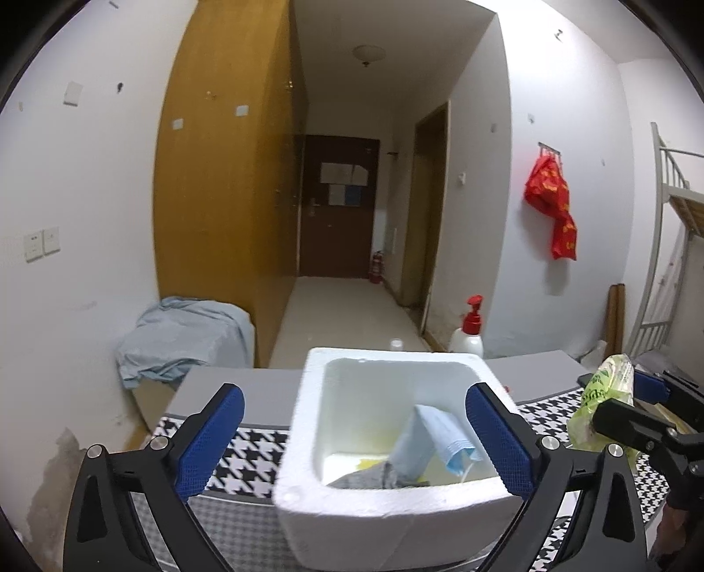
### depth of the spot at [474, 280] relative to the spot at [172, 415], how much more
4.0 feet

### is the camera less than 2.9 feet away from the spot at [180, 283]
No

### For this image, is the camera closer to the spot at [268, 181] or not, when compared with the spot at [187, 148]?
No

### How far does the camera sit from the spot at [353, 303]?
9.9 feet

